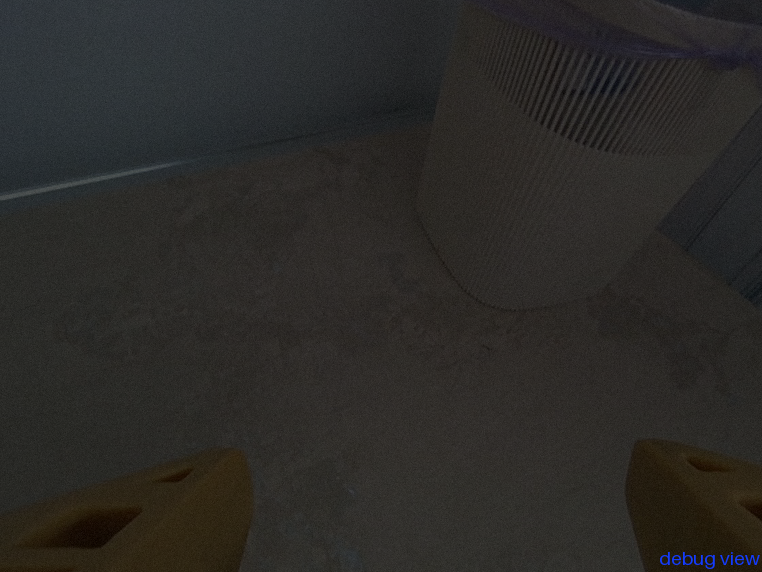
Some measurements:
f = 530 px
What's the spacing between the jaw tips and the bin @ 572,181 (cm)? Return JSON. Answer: {"estimate_cm": 34.8}
